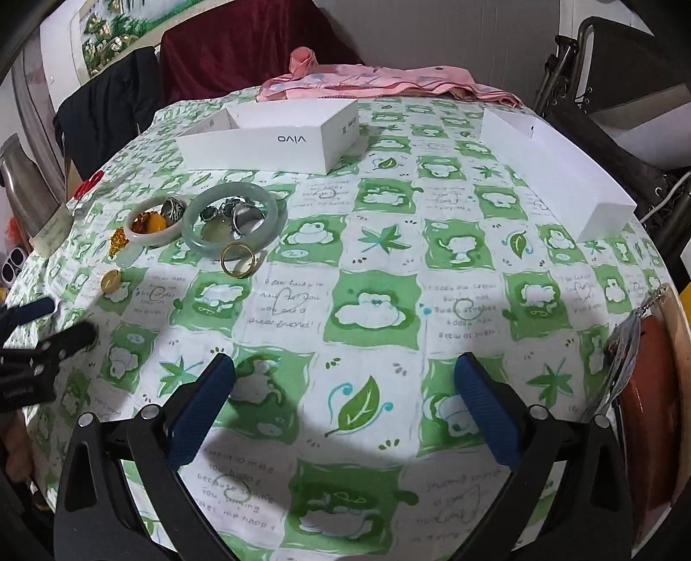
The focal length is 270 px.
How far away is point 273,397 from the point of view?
107 millimetres

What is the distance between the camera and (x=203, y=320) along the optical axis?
0.434 ft

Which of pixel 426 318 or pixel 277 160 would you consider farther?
pixel 277 160

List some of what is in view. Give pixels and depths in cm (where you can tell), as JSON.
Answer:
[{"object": "green jade bangle", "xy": [236, 223]}, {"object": "small yellow ring", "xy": [110, 280]}, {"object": "open white box", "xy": [277, 137], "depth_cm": 19.4}, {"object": "brown pouch", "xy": [652, 409]}, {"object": "gold ring", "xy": [237, 259]}, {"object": "white bangle", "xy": [151, 223]}]

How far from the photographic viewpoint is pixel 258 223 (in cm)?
18.2

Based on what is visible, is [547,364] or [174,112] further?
[174,112]

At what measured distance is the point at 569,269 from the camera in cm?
13.5

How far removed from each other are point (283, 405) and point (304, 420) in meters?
0.011

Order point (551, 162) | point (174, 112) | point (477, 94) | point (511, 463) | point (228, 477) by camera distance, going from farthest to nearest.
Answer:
point (174, 112) → point (477, 94) → point (551, 162) → point (228, 477) → point (511, 463)

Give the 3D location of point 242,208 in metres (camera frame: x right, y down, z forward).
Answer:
(-0.072, -0.054, 0.176)

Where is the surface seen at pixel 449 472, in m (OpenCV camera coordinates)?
(0.043, 0.076, 0.080)

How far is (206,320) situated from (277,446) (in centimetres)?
7.9

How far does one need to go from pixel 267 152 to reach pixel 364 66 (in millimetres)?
630

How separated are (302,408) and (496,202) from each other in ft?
0.647

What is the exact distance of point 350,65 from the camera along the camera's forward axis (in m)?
0.557

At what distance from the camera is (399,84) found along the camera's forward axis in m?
0.360

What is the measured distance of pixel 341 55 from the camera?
1.843 feet

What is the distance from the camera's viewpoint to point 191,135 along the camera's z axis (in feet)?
0.709
